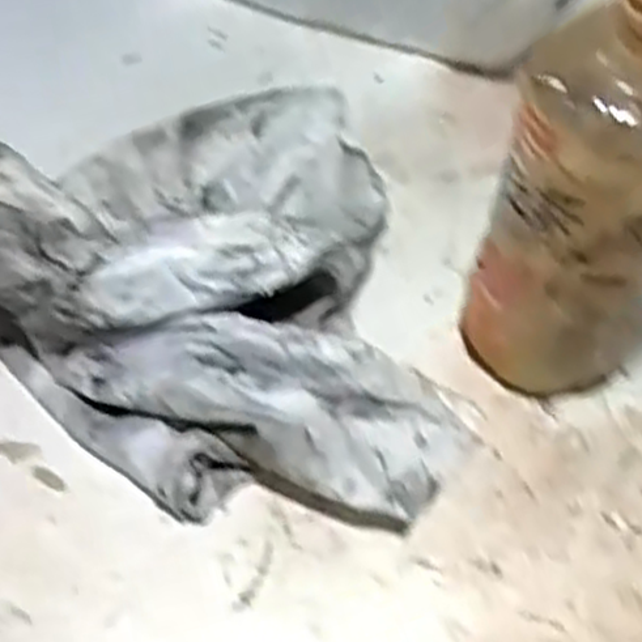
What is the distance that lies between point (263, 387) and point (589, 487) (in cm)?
13.9

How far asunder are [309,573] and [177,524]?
0.056m

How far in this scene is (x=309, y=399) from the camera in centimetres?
40.1

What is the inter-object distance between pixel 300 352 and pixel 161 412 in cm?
6.1

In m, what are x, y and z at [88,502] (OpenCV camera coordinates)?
(-0.095, 0.075, 0.391)

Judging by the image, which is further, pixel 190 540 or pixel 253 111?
pixel 253 111

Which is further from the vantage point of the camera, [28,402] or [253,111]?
[253,111]

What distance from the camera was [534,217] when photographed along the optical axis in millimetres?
355

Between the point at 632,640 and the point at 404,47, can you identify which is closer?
the point at 632,640

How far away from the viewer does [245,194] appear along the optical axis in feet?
1.490

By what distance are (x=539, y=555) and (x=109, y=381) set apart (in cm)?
18.7

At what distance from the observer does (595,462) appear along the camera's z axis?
42.3 cm

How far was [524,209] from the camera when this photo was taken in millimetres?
355

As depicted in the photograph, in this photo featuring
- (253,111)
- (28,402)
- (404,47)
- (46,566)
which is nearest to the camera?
(46,566)

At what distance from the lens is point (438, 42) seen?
1.750ft

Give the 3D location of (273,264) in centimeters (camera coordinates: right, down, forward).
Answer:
(-1.9, -2.3, 39.2)

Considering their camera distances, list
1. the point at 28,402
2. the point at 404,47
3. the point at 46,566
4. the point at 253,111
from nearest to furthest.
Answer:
the point at 46,566 < the point at 28,402 < the point at 253,111 < the point at 404,47

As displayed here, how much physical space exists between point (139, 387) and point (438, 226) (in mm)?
181

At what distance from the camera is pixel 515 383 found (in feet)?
1.391

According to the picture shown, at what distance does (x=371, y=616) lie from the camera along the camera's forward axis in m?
0.374

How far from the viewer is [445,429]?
0.420m

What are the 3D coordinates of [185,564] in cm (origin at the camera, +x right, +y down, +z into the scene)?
(-5.4, 9.6, 37.9)

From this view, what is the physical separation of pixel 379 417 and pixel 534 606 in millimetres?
93
